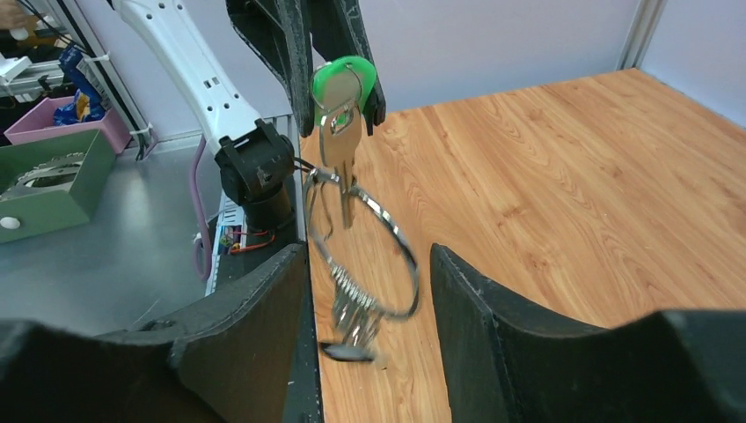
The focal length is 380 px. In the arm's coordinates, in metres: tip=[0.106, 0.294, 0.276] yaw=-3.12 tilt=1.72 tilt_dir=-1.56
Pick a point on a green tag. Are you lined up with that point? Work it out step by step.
Green tag: at (361, 66)
Spot straight below the gripper: below the image
Error right in the image: about 0.008 m
Error up in the image: about 0.022 m
Image right, in the arm's axes = (cos(yaw), sin(yaw)) = (cos(-3.12), sin(-3.12)) = (-1.000, -0.022)
Image up, in the arm's axes = (-sin(yaw), cos(yaw)) = (0.022, -1.000)
Move = error right * image right + error up * image up = 0.008 * (-1.000, -0.022) + 0.022 * (0.022, -1.000) = (-0.008, -0.022) m
New position = tip + move = (0.106, 0.294) + (-0.008, -0.022) = (0.098, 0.272) m
Distance to move = sqrt((-0.008)^2 + (-0.022)^2) = 0.023 m
Lined up (within 0.02 m)? 0.023 >= 0.02, so no
